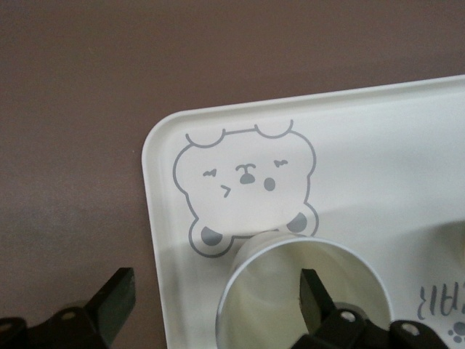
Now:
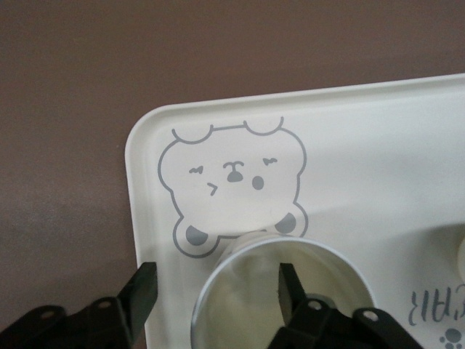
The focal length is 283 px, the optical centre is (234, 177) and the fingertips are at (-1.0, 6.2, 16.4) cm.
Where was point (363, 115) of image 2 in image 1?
[370, 117]
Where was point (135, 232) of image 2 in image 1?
[153, 234]
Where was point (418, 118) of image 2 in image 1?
[422, 118]
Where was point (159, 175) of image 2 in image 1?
[174, 179]
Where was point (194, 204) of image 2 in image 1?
[208, 206]
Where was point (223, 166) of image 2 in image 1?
[235, 168]
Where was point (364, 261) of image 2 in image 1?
[374, 258]
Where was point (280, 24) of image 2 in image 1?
[286, 29]
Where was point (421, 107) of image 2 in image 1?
[425, 107]
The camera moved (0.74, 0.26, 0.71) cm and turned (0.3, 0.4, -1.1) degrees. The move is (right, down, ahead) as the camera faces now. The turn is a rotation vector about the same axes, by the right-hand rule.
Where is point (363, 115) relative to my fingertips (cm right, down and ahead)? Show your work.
Same point in image 1: (370, 117)
Lens distortion: small
Without the rotation = (370, 117) rotated by (-0.3, -0.4, 1.1) degrees = (369, 121)
Shift in x = 369 - 363 = 6 px, too small to triangulate
Depth ≈ 20.2 cm
Right of the camera = (x - centre x) · depth / focal length = (363 - 234) · 20.2 / 283 = 9.2 cm
Down from the camera = (y - centre y) · depth / focal length = (115 - 177) · 20.2 / 283 = -4.4 cm
Offset = (right, down, depth) - fingertips = (9.2, -4.4, 20.2) - (-1.0, 6.2, 16.4) = (10.2, -10.6, 3.8) cm
Would the fingertips close on that exact spot? no
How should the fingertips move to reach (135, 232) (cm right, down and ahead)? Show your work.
Same point in image 1: (153, 234)
Lens distortion: small
Without the rotation = (153, 234) rotated by (-0.3, -0.4, 1.1) degrees = (150, 234)
Shift in x = 150 - 135 = 15 px
Pixels from centre = 150 - 234 = -84 px
Depth = (focal length · move right - pixels from centre · move ahead) / shift = (283 · 0.74 - (-84) · 0.71) / 15 = (209.42 - (-59.64)) / 15 = 269.06 / 15 = 17.9 cm
Right of the camera = (x - centre x) · depth / focal length = (135 - 234) · 17.9 / 283 = -6.3 cm
Down from the camera = (y - centre y) · depth / focal length = (232 - 177) · 17.9 / 283 = 3.5 cm
Offset = (right, down, depth) - fingertips = (-6.3, 3.5, 17.9) - (-1.0, 6.2, 16.4) = (-5.3, -2.7, 1.5) cm
Would the fingertips close on that exact spot? no
